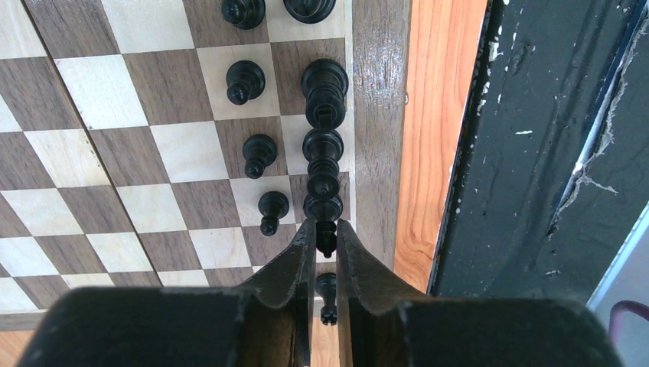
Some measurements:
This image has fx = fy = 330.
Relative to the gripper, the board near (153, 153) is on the left.
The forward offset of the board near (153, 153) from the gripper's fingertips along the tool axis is 0.029 m.
